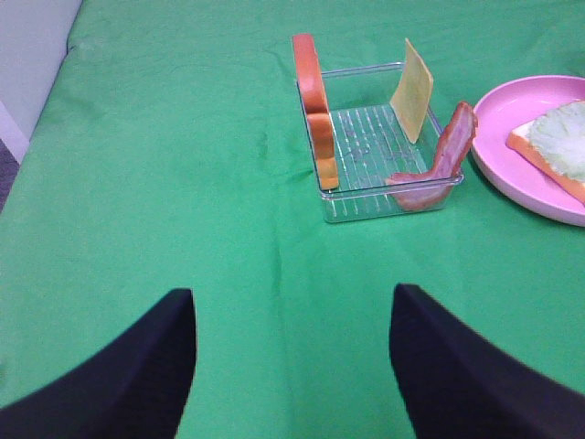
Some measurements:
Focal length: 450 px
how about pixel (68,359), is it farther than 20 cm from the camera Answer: Yes
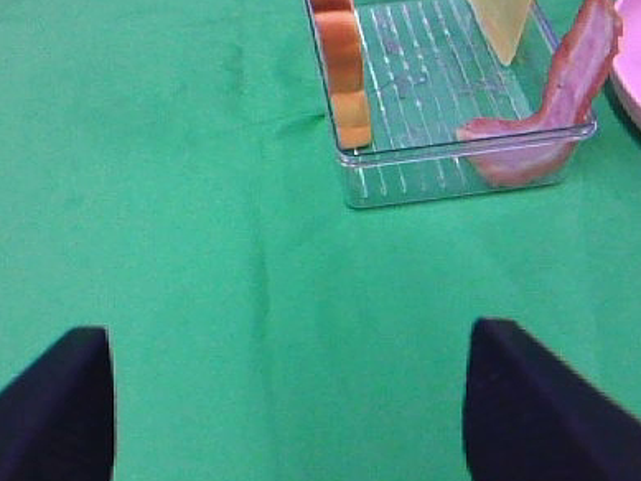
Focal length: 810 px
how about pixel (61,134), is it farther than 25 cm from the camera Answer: Yes
